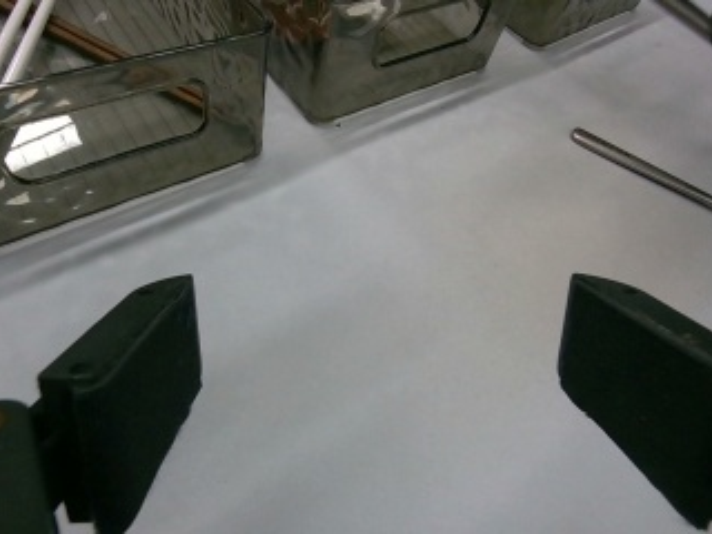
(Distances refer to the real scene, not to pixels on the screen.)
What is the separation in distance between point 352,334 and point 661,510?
14.8cm

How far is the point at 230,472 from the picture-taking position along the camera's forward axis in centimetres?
17.9

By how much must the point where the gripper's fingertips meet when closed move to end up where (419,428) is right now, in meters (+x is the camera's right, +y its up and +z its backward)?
(0.020, -0.060, -0.088)

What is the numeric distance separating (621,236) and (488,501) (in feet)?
0.576

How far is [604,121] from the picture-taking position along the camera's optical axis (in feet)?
1.114

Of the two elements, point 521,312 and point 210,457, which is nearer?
point 210,457

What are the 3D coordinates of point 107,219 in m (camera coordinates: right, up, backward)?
(-0.119, 0.023, -0.228)

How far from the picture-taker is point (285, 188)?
10.12 inches

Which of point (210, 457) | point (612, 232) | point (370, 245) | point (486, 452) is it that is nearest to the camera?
point (210, 457)

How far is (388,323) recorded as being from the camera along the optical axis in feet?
0.739

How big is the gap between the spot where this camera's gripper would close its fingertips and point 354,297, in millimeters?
116

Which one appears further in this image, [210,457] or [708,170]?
[708,170]

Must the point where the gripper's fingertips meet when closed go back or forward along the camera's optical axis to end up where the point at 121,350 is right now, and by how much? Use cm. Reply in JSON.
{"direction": "back", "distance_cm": 4.6}

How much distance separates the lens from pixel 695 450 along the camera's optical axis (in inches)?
2.79

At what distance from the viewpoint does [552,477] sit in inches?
7.93

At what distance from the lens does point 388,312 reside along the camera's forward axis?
0.750ft

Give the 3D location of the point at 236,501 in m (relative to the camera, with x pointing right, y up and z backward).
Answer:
(-0.044, -0.086, -0.174)

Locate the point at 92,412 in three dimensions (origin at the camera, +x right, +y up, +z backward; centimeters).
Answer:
(-3.4, -1.9, -6.1)

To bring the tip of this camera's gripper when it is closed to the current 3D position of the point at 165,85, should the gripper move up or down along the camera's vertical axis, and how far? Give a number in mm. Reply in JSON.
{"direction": "up", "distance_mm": 81}

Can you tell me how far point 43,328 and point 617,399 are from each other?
20.7cm

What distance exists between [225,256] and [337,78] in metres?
0.116

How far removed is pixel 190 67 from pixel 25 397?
0.472 feet

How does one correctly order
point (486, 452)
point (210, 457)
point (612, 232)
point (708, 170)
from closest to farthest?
point (210, 457), point (486, 452), point (612, 232), point (708, 170)

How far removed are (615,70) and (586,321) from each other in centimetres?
36.4

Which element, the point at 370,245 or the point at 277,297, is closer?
the point at 277,297

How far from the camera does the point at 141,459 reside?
0.072 metres

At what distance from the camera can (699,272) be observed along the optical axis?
0.913 feet
